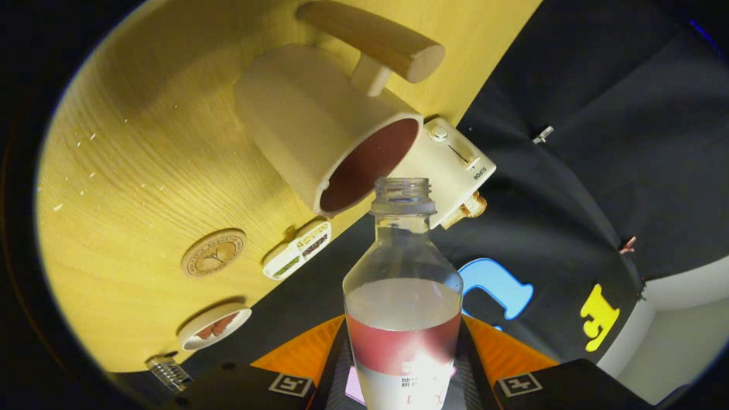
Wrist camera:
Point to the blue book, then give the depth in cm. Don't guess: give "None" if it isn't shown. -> None
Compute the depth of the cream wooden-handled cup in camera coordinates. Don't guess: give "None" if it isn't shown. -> 10.2 cm
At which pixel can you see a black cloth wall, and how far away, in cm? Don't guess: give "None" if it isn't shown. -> (604, 126), 63.7 cm
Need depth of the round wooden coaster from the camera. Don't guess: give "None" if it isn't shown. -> 24.1 cm
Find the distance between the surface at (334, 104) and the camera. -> 10.5 cm
